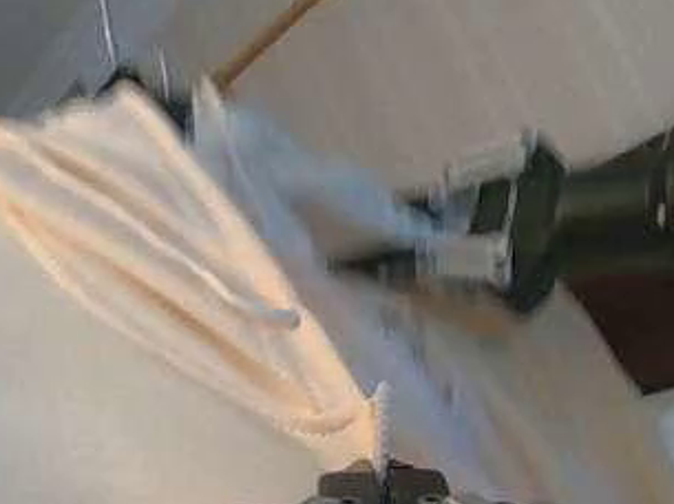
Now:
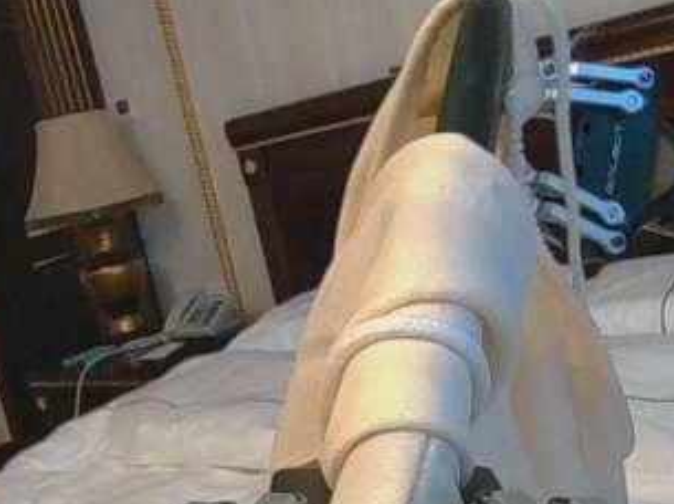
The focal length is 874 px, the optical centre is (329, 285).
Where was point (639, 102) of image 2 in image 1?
moved
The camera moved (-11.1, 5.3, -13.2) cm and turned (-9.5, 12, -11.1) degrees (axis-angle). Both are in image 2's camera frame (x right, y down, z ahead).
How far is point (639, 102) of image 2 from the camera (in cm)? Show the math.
In image 1: it moved, so can't triangulate
Depth ≈ 39.0 cm
